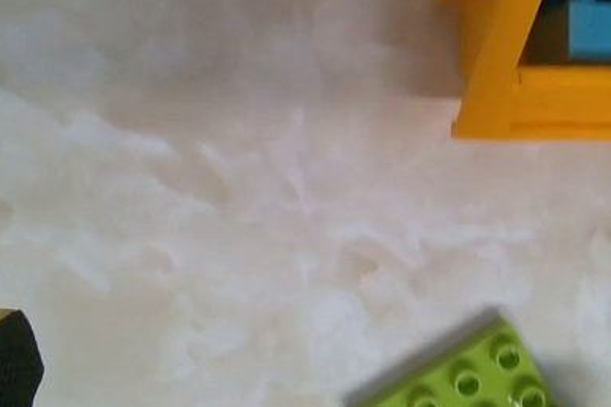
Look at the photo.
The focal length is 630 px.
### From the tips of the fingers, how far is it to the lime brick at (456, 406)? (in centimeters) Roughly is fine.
13 cm.

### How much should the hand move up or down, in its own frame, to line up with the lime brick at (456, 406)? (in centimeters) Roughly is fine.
Down: 10 cm.

